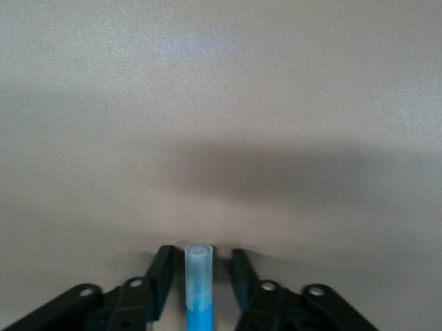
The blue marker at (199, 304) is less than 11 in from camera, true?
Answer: yes
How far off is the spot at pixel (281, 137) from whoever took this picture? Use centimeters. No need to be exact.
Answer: About 14 cm.
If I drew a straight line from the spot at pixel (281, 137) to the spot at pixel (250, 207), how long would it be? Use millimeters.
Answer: Roughly 42 mm.
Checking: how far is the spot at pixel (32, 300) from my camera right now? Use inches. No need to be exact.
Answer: 7 in.
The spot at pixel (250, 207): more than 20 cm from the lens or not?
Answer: no
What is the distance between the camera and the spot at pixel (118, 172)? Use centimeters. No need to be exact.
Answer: About 15 cm.
